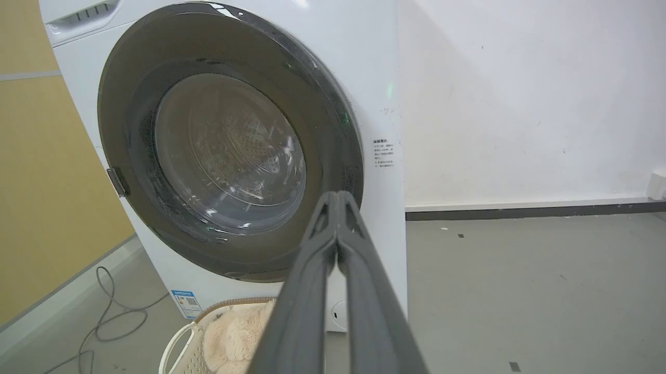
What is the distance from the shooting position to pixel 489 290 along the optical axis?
2.257 feet

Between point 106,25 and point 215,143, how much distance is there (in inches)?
9.90

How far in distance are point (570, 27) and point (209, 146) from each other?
99.9 cm

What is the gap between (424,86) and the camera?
81.0cm

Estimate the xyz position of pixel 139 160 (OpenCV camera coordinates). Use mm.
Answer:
(-368, -49, 478)

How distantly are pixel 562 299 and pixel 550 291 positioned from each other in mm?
33

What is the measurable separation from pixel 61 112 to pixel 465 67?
1364 millimetres

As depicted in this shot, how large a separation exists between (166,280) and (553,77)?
123.2 cm

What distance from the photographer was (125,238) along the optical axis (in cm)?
108.6

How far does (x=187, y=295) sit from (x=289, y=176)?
44.9 centimetres

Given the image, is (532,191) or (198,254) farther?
(532,191)

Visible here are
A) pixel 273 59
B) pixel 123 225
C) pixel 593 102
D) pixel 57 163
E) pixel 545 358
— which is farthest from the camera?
pixel 123 225

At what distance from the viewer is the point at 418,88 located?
81.6 centimetres

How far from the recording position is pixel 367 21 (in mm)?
329

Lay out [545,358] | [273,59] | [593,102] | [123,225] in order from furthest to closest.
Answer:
[123,225], [593,102], [545,358], [273,59]

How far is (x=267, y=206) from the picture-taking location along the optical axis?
0.54 meters

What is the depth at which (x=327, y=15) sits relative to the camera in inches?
13.23

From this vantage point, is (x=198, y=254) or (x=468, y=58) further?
(x=468, y=58)

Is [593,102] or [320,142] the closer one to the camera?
[320,142]

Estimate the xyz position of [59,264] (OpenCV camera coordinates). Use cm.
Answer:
(-96.4, 27.8, 85.2)

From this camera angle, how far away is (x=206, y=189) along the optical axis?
0.56m

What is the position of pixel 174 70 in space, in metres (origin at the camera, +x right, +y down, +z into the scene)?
(-0.247, -0.181, 0.391)

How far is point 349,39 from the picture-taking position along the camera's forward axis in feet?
1.12
